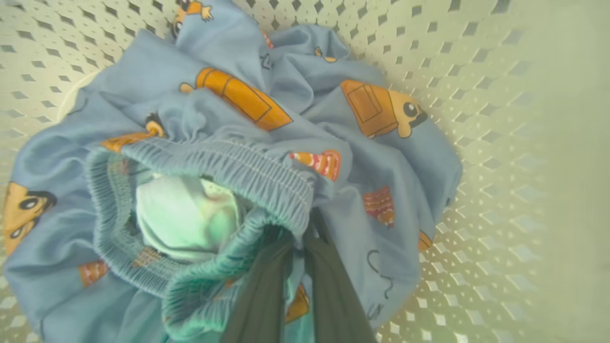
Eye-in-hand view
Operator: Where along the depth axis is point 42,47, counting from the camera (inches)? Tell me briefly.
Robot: Along the camera's viewing axis, point 42,47 is 4.3 in out.
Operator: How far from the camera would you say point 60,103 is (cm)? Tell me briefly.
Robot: From where the picture was taken, point 60,103 is about 13.2 cm away.
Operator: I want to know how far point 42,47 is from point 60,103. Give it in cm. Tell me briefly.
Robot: As the crow flies, point 42,47 to point 60,103 is 3.4 cm.
